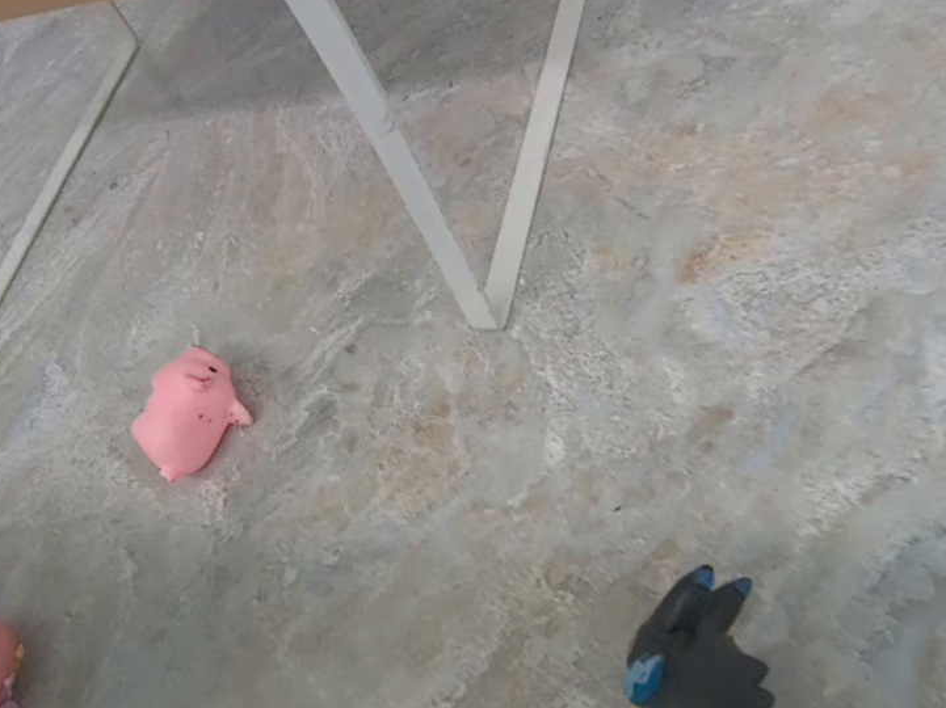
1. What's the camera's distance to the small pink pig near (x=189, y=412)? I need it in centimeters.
I'd say 33.4 cm.
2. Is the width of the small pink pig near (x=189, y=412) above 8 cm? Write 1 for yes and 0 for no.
0
